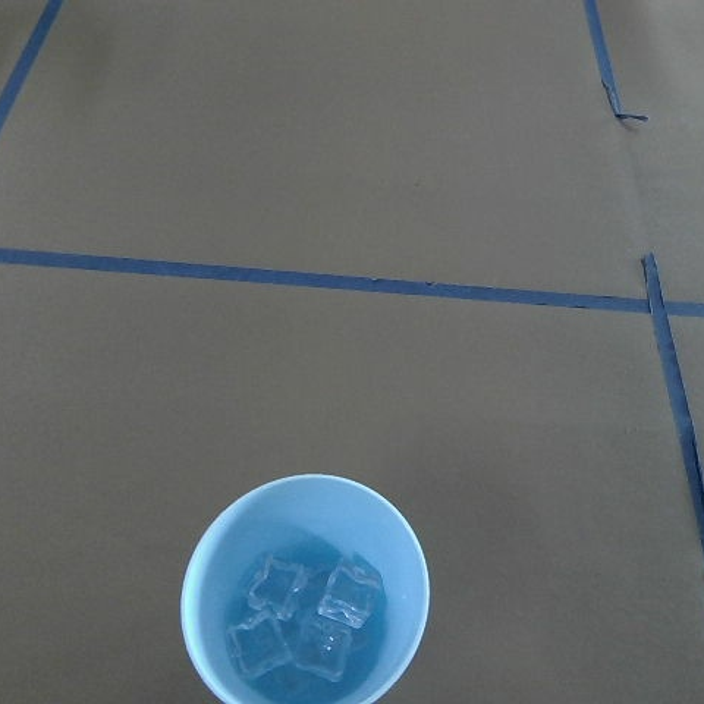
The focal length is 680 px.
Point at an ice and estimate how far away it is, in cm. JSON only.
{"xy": [352, 587], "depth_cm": 26.6}
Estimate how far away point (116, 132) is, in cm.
42.1
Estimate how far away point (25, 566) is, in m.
0.29
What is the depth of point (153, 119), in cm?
43.1
